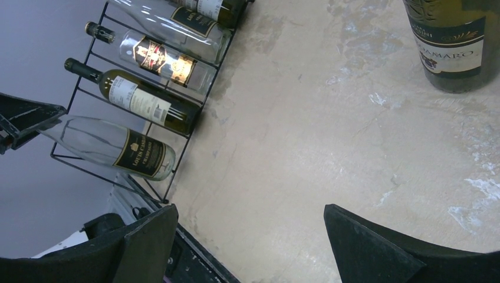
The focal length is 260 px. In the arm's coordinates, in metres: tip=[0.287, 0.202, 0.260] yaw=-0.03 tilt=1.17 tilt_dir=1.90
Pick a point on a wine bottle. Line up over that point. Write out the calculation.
Wine bottle: pixel (101, 141)
Where the gripper would land: (372, 216)
Offset right in the image ≈ -0.385 m
Offset up in the image ≈ 0.134 m
Image right, in the arm's axes = (cos(yaw), sin(yaw)) = (cos(-0.03), sin(-0.03)) = (1.000, -0.030)
Image up, in the arm's axes = (-sin(yaw), cos(yaw)) = (0.030, 1.000)
Move = offset right × image right + offset up × image up = -0.385 × (1.000, -0.030) + 0.134 × (0.030, 1.000) = (-0.381, 0.146) m
Target = tip + move = (0.287, 0.202) + (-0.381, 0.146) = (-0.094, 0.348) m
Distance to move = √((-0.381)² + 0.146²) = 0.408 m
Lined up before moving (within 0.02 m)? 0.408 ≥ 0.02, so no
